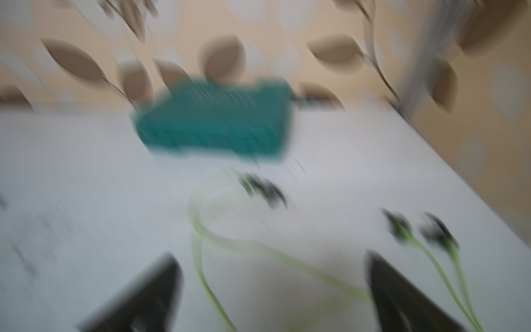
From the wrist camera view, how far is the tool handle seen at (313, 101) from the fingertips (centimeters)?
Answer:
About 41.3cm
